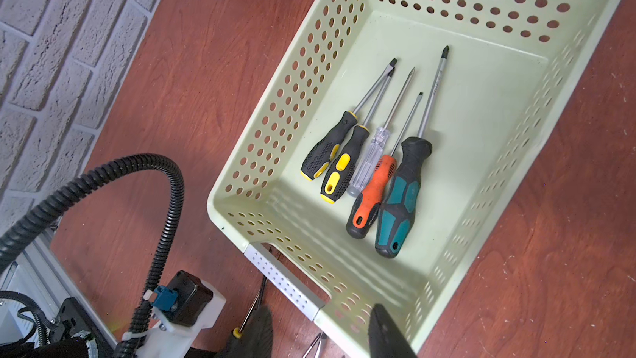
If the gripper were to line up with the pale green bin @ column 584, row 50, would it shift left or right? right
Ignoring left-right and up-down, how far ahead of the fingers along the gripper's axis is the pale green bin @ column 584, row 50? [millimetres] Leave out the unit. 113
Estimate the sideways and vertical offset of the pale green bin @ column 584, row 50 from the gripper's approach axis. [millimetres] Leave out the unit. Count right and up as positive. (161, 82)
